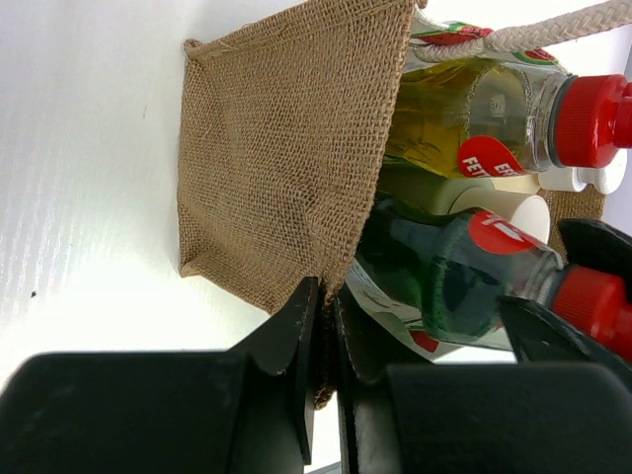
> The tabletop located at column 89, row 148 and the canvas bag located at column 276, row 168: which of them is farther from the lens?
tabletop
> How far does the camera sit from the point at column 330, row 280? Measure in cm.
12.7
> How far is the point at column 594, row 50 from me, looking through this camera? Measure in cm.
56.6
